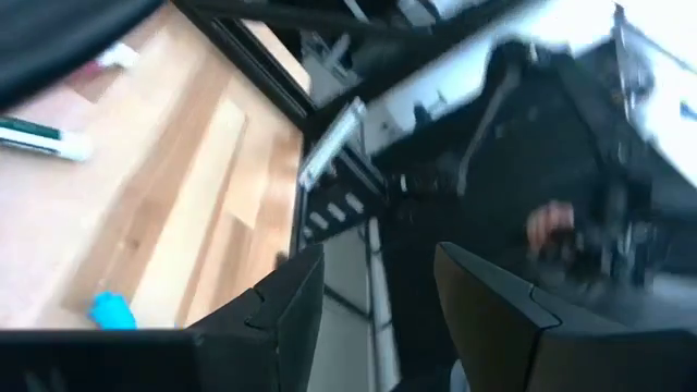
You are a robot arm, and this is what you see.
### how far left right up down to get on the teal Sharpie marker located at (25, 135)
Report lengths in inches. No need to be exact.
left: 8, then up: 1

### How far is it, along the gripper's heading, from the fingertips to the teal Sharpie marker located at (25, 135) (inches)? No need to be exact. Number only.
5

